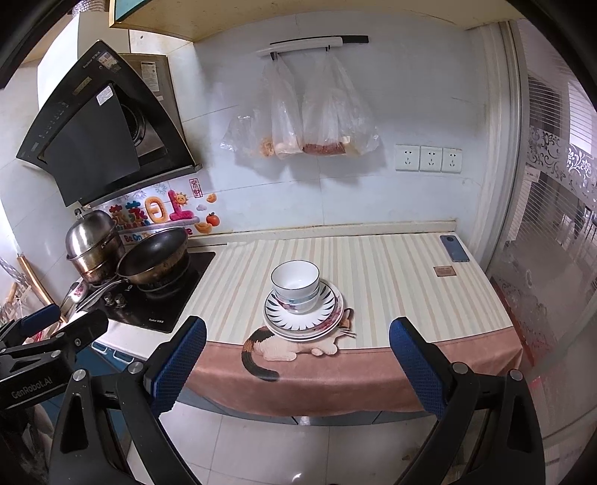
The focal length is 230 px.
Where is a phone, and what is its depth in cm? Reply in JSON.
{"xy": [452, 246], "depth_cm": 76.0}
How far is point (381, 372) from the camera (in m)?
0.458
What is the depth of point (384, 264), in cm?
74.7
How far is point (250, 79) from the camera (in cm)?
59.1
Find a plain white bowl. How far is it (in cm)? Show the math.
Position in the image: (295, 280)
Edge pixels: (272, 285), (319, 274)
Size in the image = sqrt((319 - 272)^2 + (285 - 274)^2) = 48 px
Real size ≈ 12.1 cm
Depth = focal length * real size / size in the image = 230 * 12.1 / 48 = 58.0 cm
